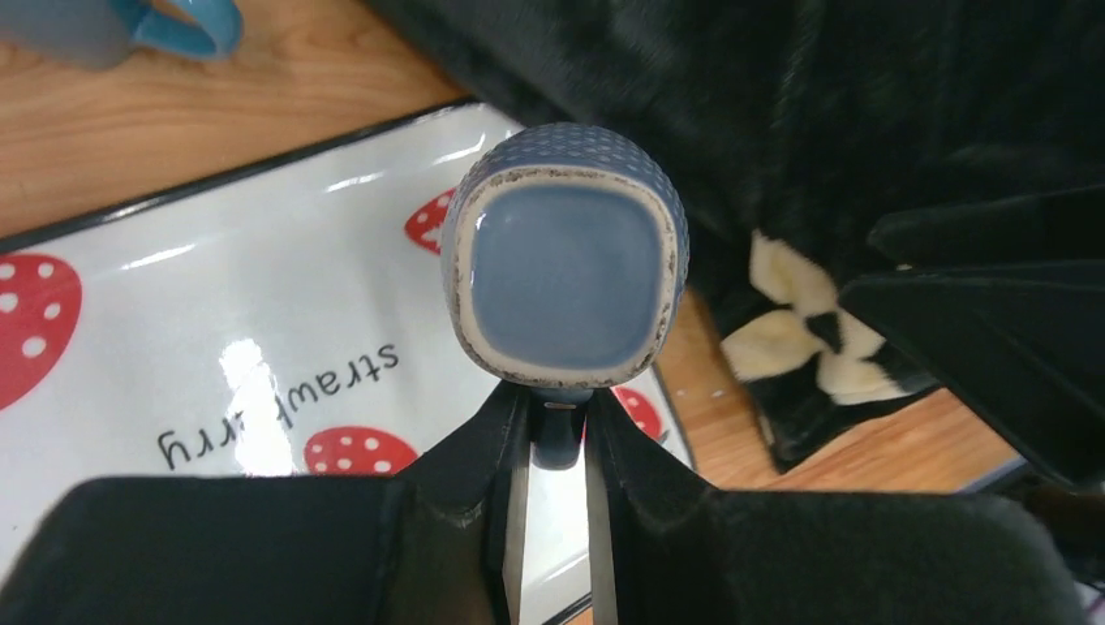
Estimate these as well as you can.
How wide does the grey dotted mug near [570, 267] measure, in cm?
About 4.6 cm.
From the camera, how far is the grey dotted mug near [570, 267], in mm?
About 103 mm.
